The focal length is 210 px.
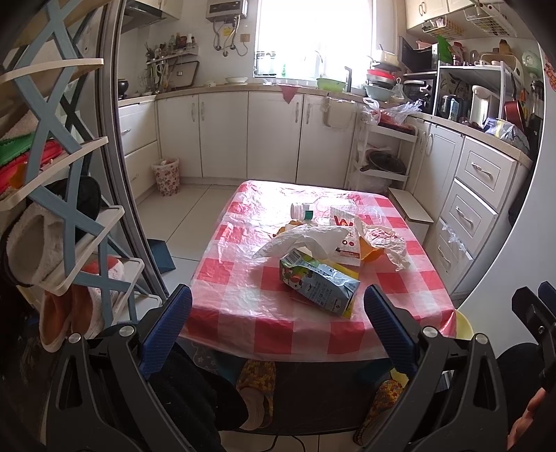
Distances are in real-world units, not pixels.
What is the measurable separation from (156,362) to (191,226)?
4.027 ft

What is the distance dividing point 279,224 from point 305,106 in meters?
1.098

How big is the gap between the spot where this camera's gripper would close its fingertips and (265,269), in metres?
0.253

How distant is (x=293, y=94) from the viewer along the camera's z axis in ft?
3.966

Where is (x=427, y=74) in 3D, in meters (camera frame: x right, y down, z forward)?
(1.106, -1.103, 0.964)

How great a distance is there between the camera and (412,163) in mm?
1144

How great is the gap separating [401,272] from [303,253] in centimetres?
22.0

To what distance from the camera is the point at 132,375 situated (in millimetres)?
42

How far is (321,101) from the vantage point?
1.214m

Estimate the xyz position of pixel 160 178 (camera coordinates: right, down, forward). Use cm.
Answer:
(-87.1, -35.4, 140.6)

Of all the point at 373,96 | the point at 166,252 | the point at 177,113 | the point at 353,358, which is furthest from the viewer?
the point at 177,113

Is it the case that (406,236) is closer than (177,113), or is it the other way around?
(406,236)

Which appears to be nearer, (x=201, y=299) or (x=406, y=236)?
(x=201, y=299)

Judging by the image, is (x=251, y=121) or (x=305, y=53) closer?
(x=251, y=121)

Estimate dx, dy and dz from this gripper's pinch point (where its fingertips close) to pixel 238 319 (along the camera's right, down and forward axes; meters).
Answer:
(-0.055, 0.101, 0.156)

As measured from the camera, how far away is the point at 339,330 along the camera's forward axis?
10.96 inches

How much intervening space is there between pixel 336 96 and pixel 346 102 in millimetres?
128

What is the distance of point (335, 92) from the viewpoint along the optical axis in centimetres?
116.7

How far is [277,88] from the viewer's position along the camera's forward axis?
1201 millimetres

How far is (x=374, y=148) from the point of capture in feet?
4.260

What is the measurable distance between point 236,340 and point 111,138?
1.787 feet

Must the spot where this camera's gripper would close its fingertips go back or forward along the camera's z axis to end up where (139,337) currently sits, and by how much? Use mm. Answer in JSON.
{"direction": "back", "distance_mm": 68}

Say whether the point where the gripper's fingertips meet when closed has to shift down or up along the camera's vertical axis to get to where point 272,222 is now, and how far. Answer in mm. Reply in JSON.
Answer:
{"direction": "up", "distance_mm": 43}

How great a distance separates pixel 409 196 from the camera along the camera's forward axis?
44.05 inches

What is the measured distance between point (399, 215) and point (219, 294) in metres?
0.548

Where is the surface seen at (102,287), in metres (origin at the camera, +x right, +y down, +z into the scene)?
(-0.339, 0.120, 0.302)

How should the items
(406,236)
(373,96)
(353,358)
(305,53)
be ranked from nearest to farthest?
(353,358)
(406,236)
(373,96)
(305,53)
